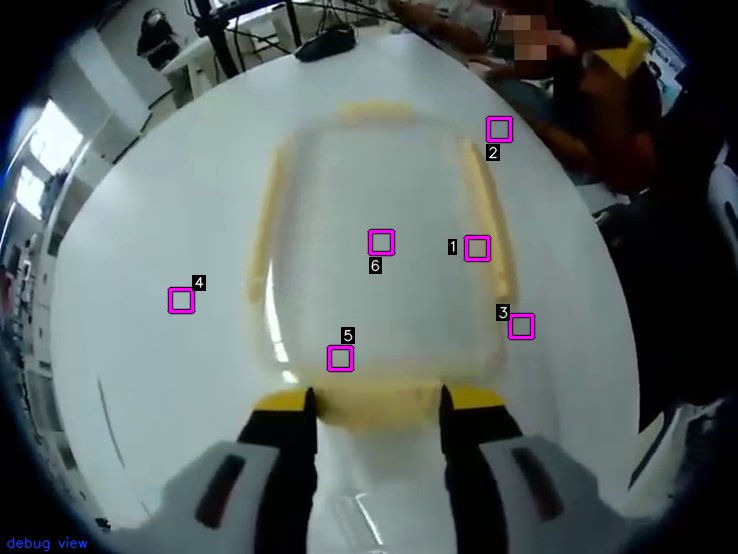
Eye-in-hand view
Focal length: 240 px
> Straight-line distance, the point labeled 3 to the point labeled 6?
101 millimetres
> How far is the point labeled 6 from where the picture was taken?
145 millimetres
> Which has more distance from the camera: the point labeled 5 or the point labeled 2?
the point labeled 2
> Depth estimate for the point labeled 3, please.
126 millimetres
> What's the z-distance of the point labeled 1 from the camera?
140 millimetres
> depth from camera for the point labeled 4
144 millimetres
